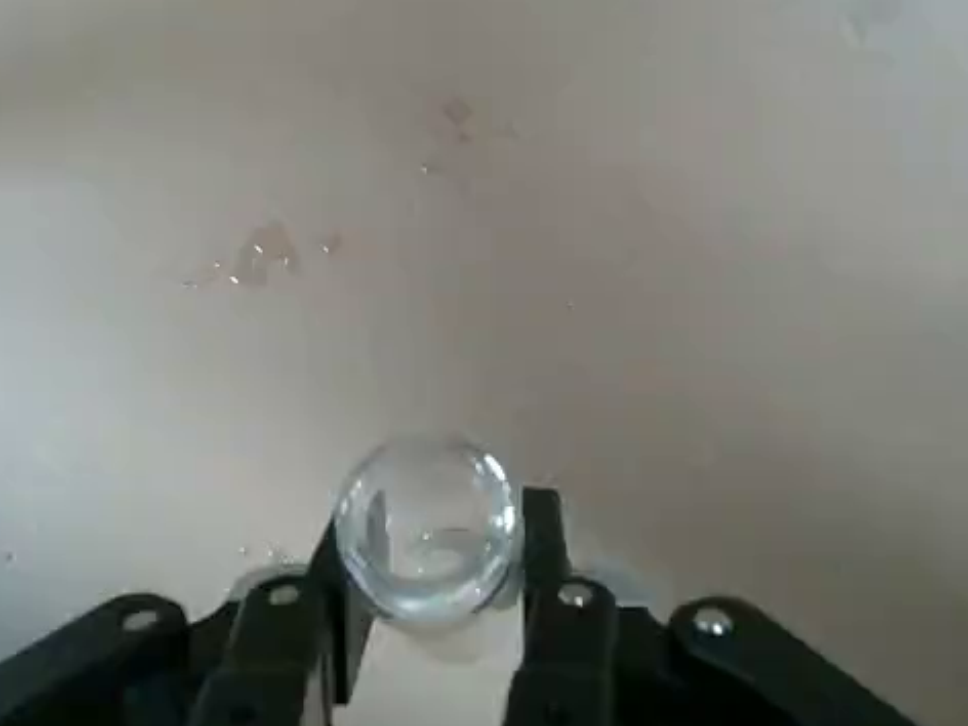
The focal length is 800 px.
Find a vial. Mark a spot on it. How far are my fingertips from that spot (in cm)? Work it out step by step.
Where the fingertips would meet: pixel (453, 530), depth ≈ 15.6 cm
Vial: pixel (425, 521), depth ≈ 12.4 cm
Forward = object depth − fingertip depth = 12.4 − 15.6 = -3.2 cm
Right of the fingertips ≈ -0.3 cm
Down from the fingertips ≈ -1.2 cm
Straight-line distance = √(forward² + right² + down²) = √((-3.2)² + (-0.3)² + (-1.2)²) = 3.4 cm
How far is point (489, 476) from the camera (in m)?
0.125
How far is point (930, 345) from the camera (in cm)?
29.8
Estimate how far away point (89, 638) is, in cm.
9.8
